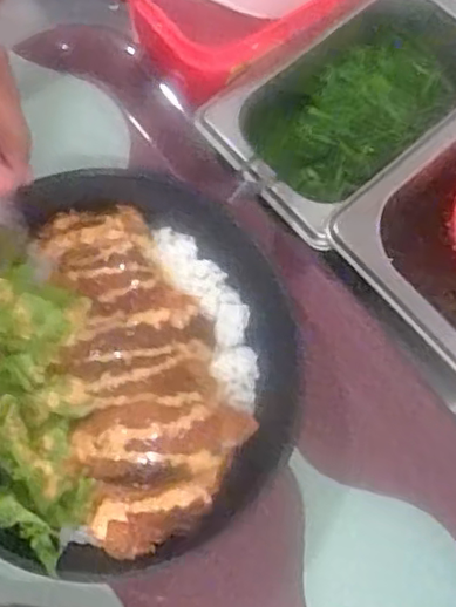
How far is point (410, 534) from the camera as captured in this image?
0.404 m

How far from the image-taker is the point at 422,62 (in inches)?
17.67

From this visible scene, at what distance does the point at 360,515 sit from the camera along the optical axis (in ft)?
1.335

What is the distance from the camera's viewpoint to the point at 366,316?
0.440 meters

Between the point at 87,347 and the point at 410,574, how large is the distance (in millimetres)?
194

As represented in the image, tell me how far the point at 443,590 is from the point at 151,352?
184 millimetres

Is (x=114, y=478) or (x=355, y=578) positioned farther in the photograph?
(x=355, y=578)

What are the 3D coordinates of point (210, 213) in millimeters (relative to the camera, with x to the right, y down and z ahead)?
(-10, -45, 364)

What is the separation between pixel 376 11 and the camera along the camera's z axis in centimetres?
44.1

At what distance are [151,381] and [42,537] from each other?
8.1 centimetres

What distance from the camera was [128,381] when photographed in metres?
0.351

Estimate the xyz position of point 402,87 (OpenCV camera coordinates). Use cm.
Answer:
(10.4, -13.2, 45.0)

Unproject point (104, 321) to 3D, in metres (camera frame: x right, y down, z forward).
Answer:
(-0.061, 0.008, 0.360)

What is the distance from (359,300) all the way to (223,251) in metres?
0.106

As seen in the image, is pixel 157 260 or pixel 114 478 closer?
pixel 114 478

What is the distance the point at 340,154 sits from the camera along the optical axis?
0.443 metres

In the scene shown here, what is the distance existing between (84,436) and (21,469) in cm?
3.1

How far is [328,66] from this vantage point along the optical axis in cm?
44.2

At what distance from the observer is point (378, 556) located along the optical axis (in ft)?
1.314

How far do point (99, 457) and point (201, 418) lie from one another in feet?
0.160
